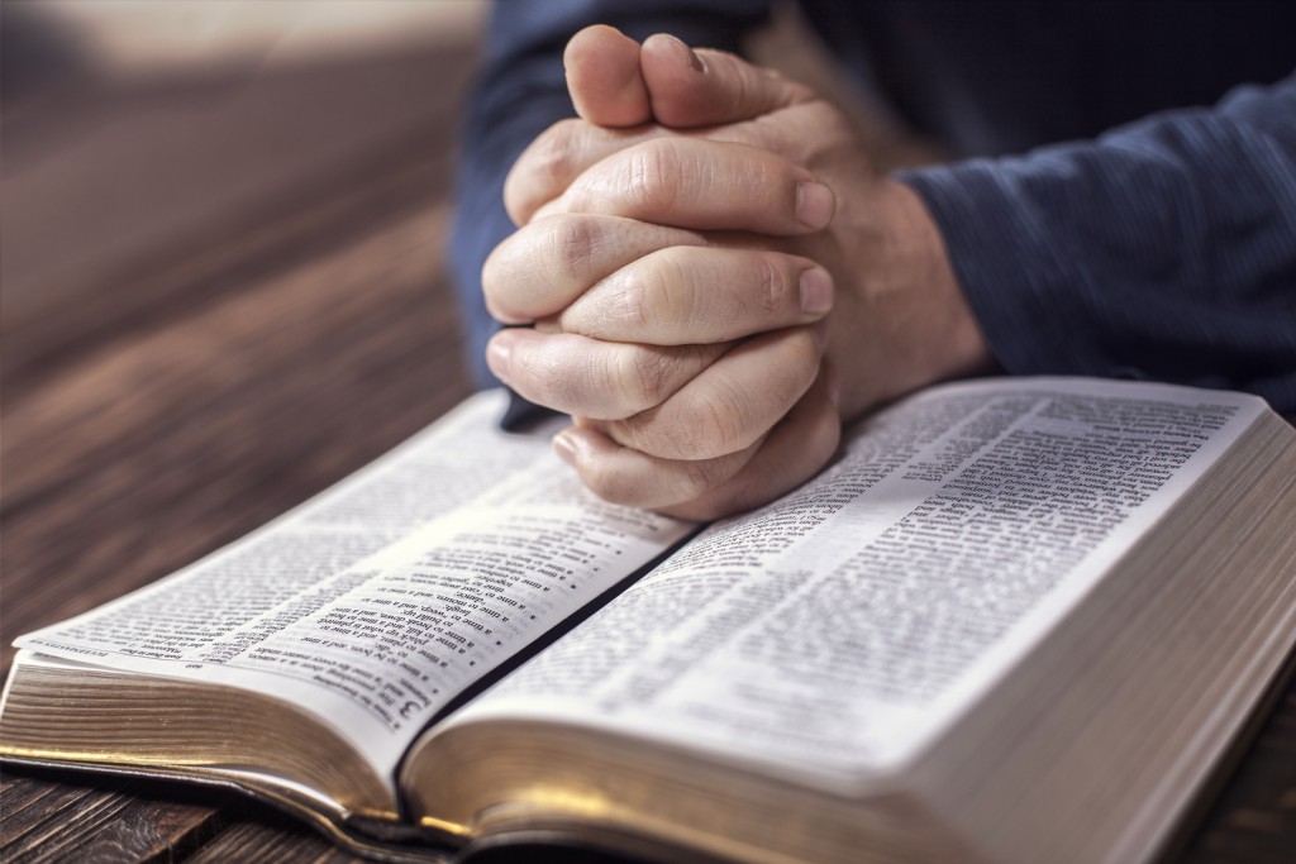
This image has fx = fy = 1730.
Q1. Tell me how far it is between the right page at pixel 886,580 and the left page at pixel 384,583. In cm, please. Number only.
A1. 12.6

Q2. Depth estimate for the right page at pixel 886,580, please. In cm, please. Number only.
A2. 37.0

